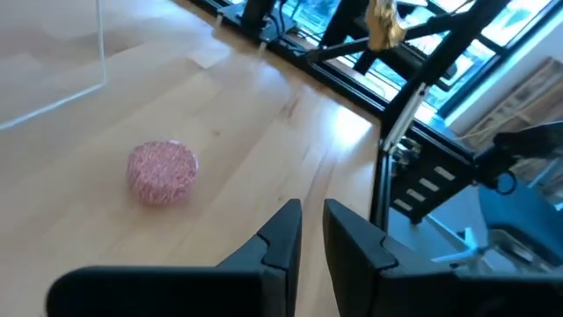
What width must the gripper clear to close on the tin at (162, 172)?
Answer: 0.06 metres
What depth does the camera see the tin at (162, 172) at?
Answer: 0.26 metres
